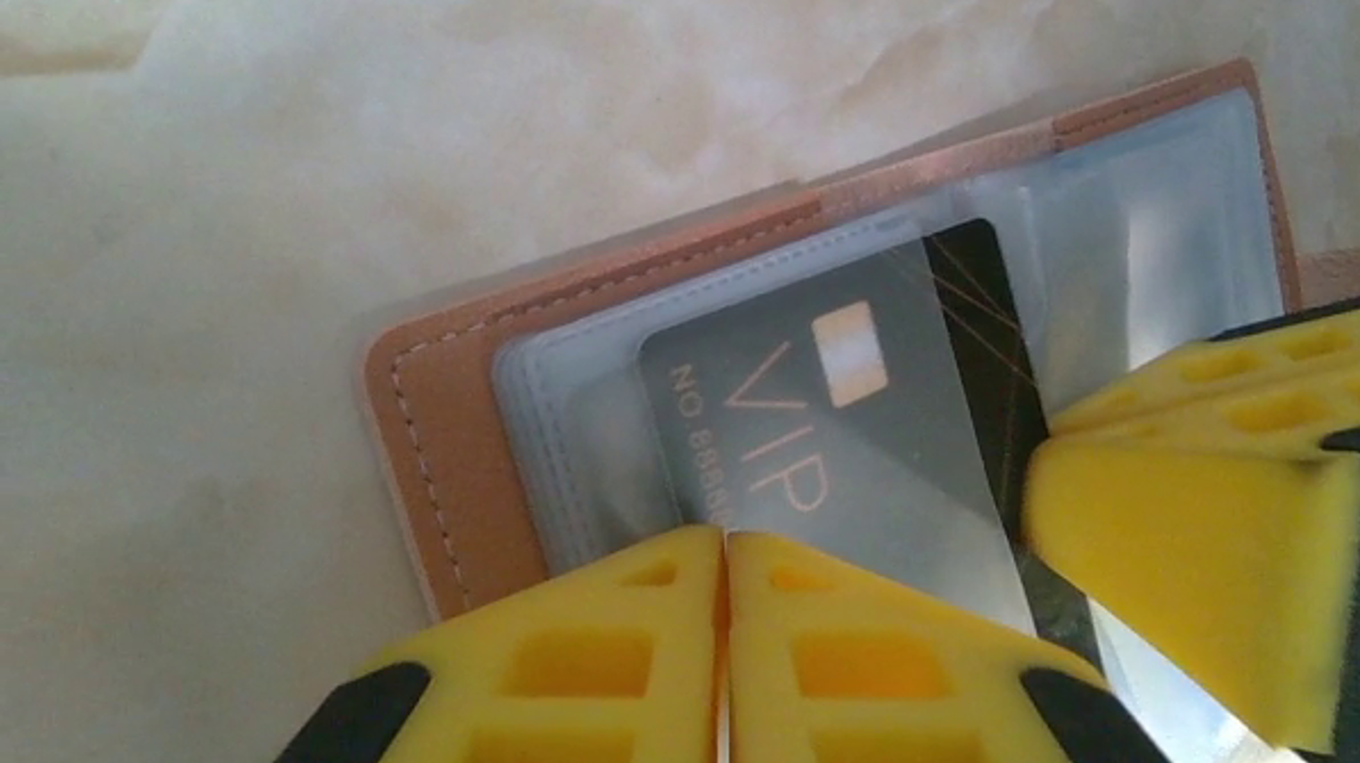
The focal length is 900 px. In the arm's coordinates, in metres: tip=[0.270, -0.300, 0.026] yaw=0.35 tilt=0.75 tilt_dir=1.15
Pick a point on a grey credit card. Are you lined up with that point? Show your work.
Grey credit card: at (844, 422)
Spot straight below the gripper: (663, 548)
Error right in the picture ≈ 0.019 m
Error up in the picture ≈ 0.014 m
Picture right, in the arm's axes = (cos(yaw), sin(yaw)) = (cos(0.35), sin(0.35)) = (0.939, 0.343)
Picture up, in the arm's axes = (-sin(yaw), cos(yaw)) = (-0.343, 0.939)
Move = error right × picture right + error up × picture up = 0.019 × (0.939, 0.343) + 0.014 × (-0.343, 0.939) = (0.013, 0.020) m
Target = tip + move = (0.270, -0.300) + (0.013, 0.020) = (0.283, -0.280) m
Length of the move = √(0.013² + 0.020²) = 0.024 m
Lined up (within 0.02 m)? 0.024 ≥ 0.02, so no
